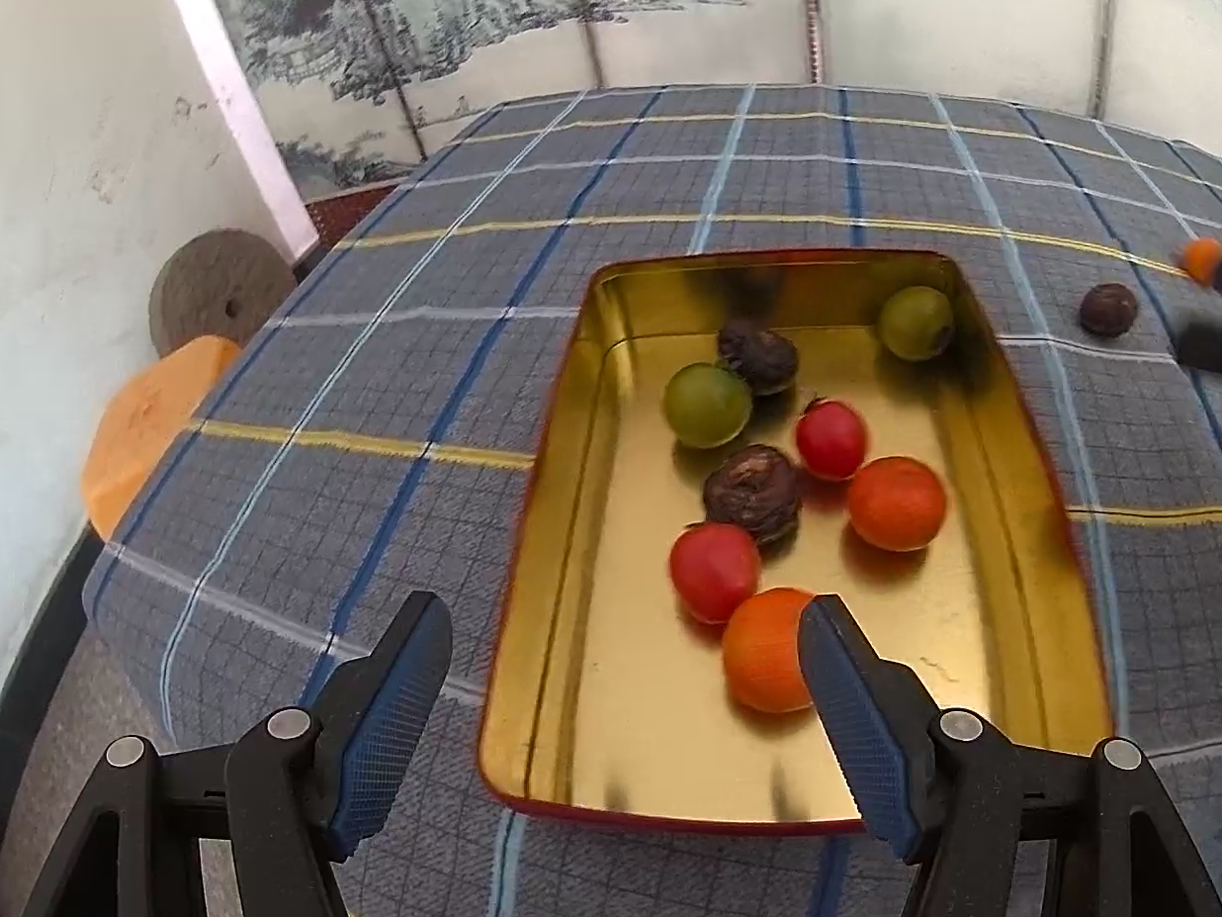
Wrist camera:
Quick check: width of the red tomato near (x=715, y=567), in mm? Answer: 30 mm
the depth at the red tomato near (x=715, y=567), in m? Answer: 0.192 m
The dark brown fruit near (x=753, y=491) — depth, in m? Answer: 0.214 m
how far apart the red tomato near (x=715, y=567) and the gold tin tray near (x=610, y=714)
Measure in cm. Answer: 6.2 cm
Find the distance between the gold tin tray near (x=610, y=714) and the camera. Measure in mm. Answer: 191 mm
